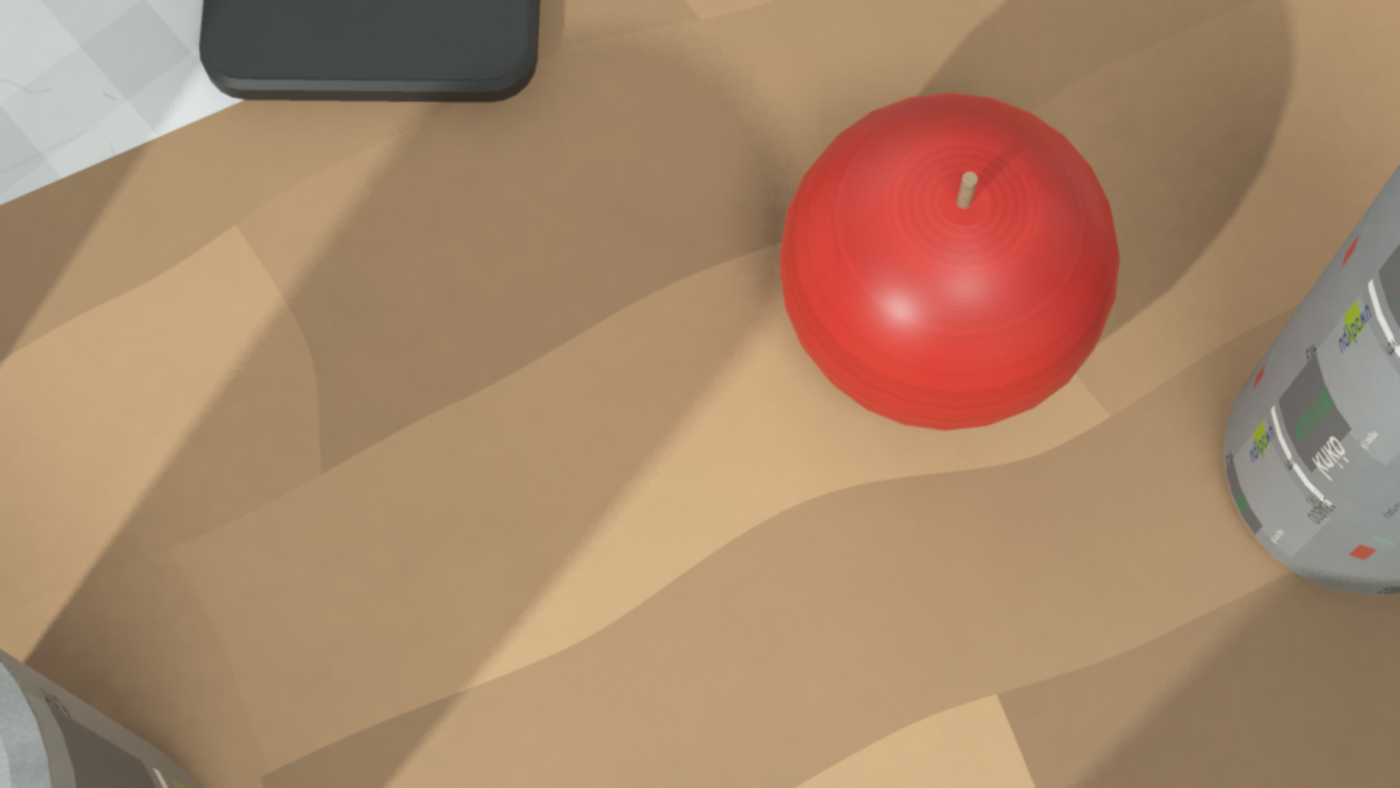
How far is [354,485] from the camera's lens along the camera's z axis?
0.43 metres

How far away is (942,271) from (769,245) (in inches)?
2.70

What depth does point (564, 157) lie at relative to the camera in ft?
1.48

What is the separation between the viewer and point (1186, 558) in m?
0.42

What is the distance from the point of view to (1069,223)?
38.9cm

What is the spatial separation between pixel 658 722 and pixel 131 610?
4.06 inches

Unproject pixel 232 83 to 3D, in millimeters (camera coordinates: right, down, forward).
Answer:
(-95, -63, 449)

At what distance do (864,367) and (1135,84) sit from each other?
0.338 feet

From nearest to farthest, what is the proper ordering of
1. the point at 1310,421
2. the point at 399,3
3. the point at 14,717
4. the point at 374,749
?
the point at 14,717 → the point at 1310,421 → the point at 374,749 → the point at 399,3

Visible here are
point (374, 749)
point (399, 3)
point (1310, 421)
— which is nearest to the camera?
point (1310, 421)

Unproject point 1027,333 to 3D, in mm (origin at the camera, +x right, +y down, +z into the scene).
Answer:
(57, -11, 387)

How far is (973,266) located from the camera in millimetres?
383

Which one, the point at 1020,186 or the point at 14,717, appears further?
the point at 1020,186

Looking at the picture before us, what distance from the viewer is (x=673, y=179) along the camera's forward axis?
17.70 inches

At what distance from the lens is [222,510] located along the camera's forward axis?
0.43m

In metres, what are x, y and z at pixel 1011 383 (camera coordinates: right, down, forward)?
(0.055, -0.002, 0.393)

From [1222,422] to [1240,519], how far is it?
0.064 ft

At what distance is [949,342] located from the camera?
38.6 cm

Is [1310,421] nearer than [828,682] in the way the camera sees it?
Yes

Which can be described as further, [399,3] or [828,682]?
[399,3]

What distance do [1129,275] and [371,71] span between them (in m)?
0.16

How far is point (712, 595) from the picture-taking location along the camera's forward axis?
42.3cm
